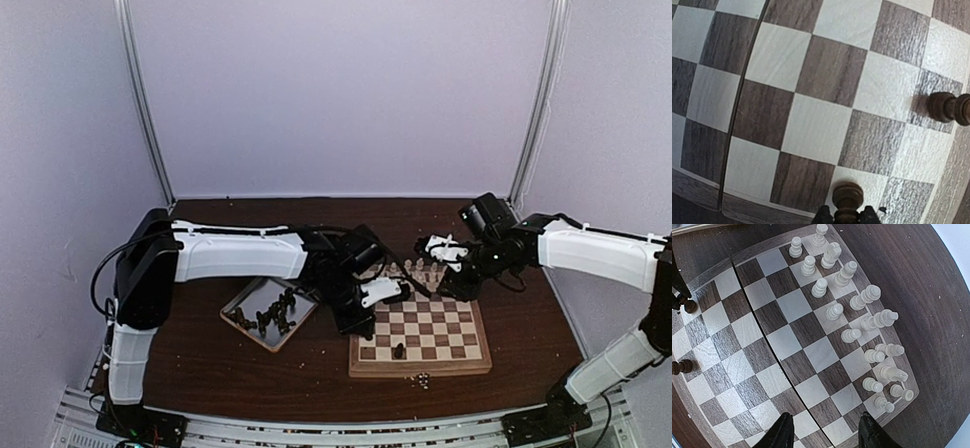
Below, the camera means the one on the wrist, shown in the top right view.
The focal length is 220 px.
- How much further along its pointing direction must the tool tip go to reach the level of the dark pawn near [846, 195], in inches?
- 0.5 in
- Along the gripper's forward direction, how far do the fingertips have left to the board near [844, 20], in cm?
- 5.4 cm
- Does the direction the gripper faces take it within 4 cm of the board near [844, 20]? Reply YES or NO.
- NO
